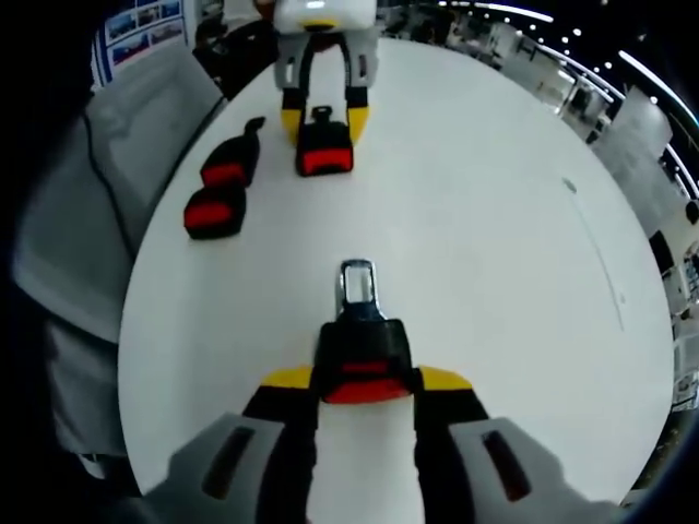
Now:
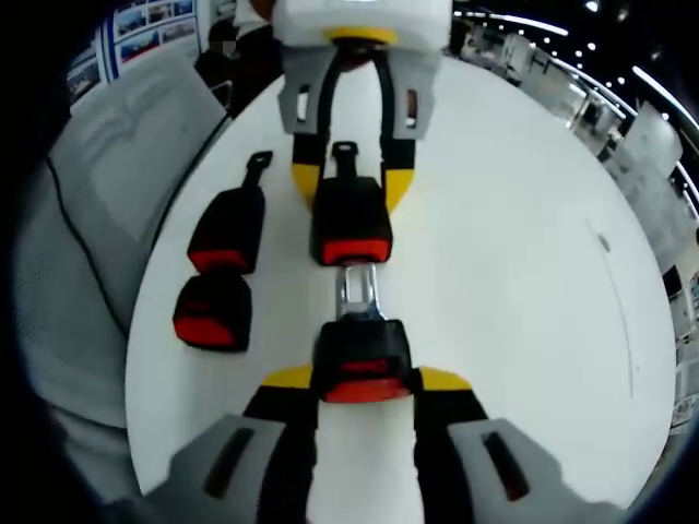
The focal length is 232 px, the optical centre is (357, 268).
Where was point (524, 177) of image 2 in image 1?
[482, 128]
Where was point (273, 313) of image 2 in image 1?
[263, 208]
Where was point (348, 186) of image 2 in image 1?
[323, 126]
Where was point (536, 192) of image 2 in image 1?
[493, 139]
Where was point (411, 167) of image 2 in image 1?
[365, 105]
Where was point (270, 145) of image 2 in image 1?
[263, 112]
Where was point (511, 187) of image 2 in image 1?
[466, 133]
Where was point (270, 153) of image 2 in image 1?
[263, 118]
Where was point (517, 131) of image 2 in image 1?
[483, 99]
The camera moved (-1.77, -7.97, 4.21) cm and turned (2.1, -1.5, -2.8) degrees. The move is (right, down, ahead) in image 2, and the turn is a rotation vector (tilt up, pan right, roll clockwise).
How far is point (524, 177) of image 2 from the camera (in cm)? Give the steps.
In image 1: (482, 128)
Lens distortion: too large to triangulate
Depth by eye: about 25.5 cm
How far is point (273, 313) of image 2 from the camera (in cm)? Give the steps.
In image 1: (263, 208)
Lens distortion: too large to triangulate
Depth by eye: about 14.7 cm
